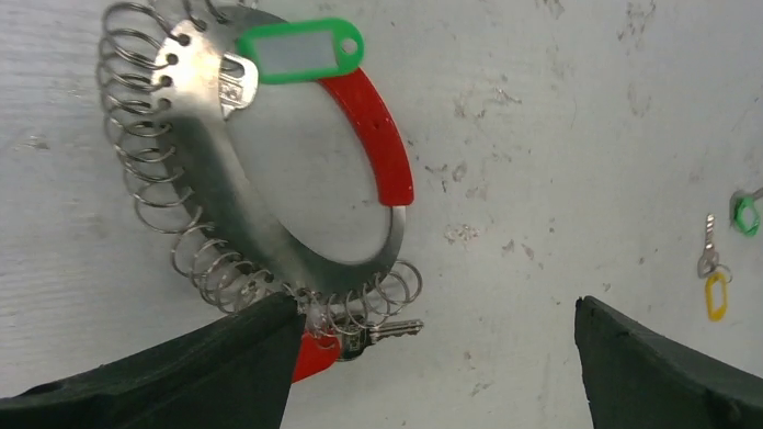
> how big is the green key at (307, 51) lengthwise
(in m) Return JSON.
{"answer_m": 0.046}
> Judging from the image, how far is the green key at (307, 51) from the red curved segment at (352, 90)? (in m) Return JSON.
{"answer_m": 0.024}
